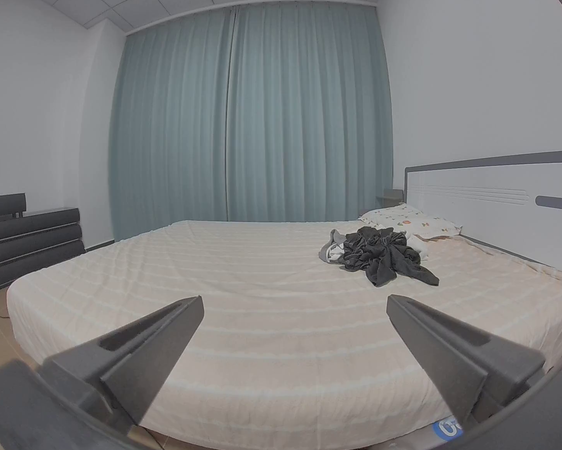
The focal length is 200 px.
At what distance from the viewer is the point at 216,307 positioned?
20.28 inches

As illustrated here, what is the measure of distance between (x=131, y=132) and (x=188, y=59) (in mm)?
1092

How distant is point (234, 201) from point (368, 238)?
1505 millimetres

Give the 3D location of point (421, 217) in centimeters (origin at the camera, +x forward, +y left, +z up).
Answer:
(106.6, -86.5, 2.6)

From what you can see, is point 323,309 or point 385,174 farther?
point 385,174

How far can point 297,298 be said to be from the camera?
56.2 centimetres

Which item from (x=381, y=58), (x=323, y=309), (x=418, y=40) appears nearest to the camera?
(x=323, y=309)

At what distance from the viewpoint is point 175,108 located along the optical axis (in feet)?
6.022

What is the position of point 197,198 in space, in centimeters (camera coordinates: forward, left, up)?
(202.4, 87.9, 26.6)

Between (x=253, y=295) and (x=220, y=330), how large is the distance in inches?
6.62

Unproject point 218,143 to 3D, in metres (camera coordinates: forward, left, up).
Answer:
(1.884, 0.644, 0.811)

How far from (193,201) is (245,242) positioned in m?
1.221

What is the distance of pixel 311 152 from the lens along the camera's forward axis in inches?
72.55

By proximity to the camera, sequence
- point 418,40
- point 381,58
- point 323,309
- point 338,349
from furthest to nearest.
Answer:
point 381,58 → point 418,40 → point 323,309 → point 338,349

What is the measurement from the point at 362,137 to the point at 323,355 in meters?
1.976

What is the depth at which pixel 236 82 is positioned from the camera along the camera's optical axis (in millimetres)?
1738

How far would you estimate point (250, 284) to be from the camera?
2.108 ft

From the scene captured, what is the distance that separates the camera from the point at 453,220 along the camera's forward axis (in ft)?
3.157

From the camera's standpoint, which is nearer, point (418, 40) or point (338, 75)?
point (418, 40)

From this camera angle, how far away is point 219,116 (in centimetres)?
182.4

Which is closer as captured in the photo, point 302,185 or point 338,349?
point 338,349

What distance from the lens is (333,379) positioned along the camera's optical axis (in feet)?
0.967

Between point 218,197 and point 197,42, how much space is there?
6.058 ft
